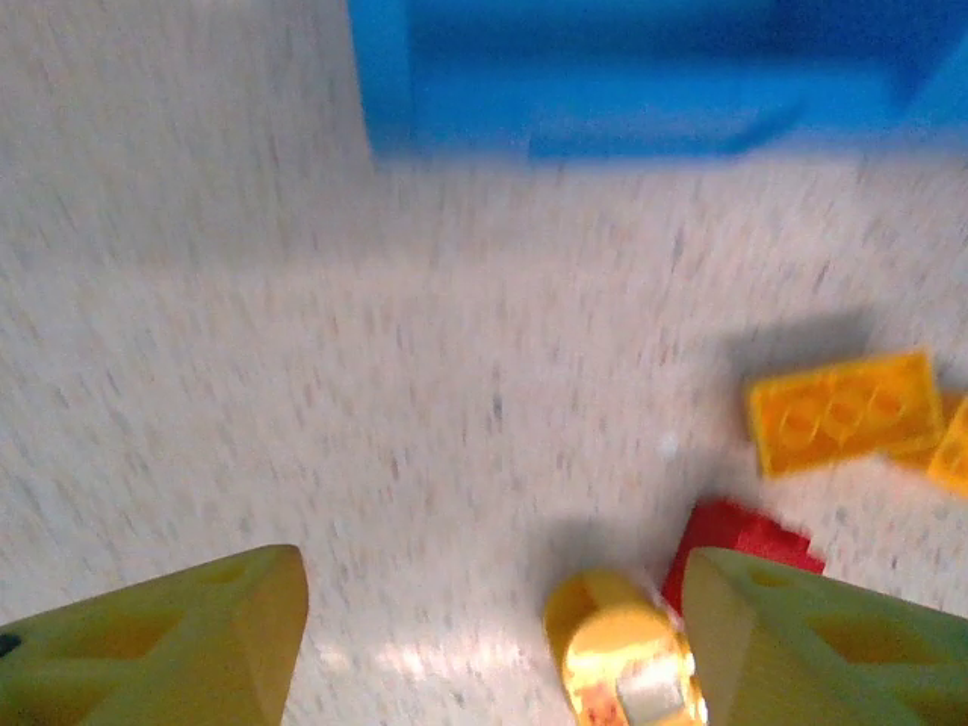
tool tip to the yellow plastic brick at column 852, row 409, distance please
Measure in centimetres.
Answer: 16 centimetres
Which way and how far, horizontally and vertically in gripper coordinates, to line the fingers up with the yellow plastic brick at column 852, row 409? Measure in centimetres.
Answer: Right: 12 centimetres, down: 3 centimetres
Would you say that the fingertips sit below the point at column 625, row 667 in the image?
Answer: No
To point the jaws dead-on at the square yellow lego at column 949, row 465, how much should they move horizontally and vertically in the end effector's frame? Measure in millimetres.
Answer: Right: 157 millimetres, down: 50 millimetres
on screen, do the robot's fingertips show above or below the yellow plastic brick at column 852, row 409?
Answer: Below
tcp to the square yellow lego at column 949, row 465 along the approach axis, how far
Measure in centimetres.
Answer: 10 centimetres
